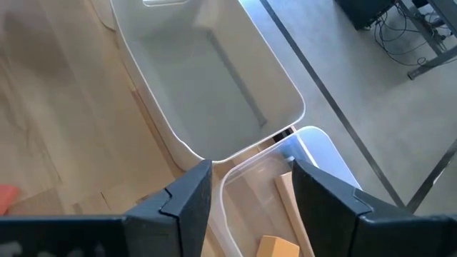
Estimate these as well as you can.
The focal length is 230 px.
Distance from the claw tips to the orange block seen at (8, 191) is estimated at 20 cm.
